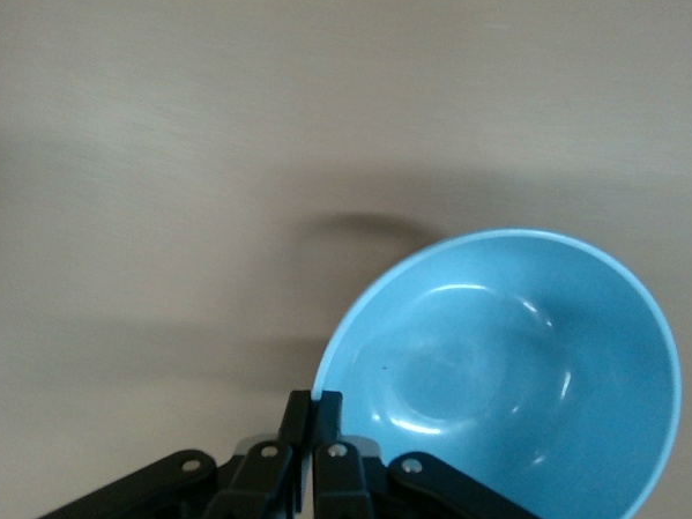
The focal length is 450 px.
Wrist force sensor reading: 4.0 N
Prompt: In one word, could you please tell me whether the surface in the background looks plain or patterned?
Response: Plain

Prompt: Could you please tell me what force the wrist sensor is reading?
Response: The wrist force sensor reads 4.0 N.

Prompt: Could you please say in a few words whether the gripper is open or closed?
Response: Closed on the rim

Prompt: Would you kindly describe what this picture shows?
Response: A black gripper is holding a shiny blue bowl by its rim in front of a plain greyish-beige surface.

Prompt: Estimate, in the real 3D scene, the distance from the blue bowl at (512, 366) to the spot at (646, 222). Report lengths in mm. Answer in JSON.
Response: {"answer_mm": 106}

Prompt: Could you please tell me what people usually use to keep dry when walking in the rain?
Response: People usually use an umbrella or a raincoat to keep dry in the rain.

